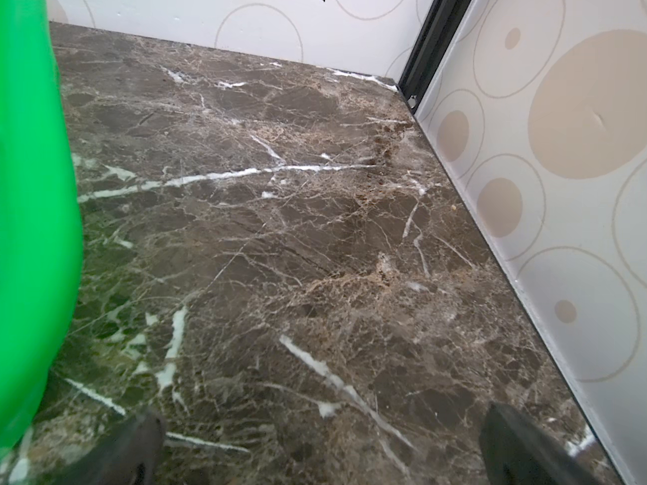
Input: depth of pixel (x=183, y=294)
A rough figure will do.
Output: 19 cm.
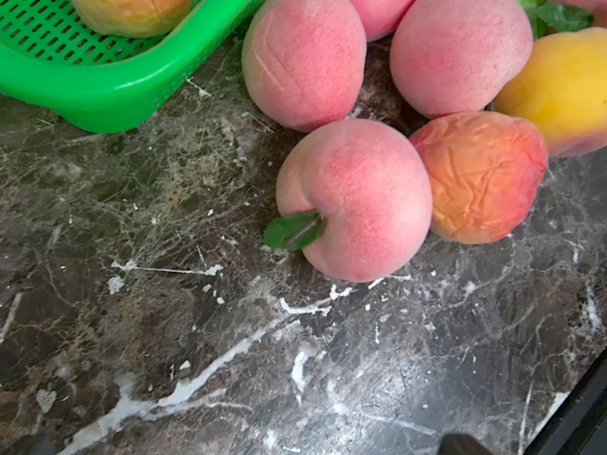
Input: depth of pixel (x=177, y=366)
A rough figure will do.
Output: 21 cm.
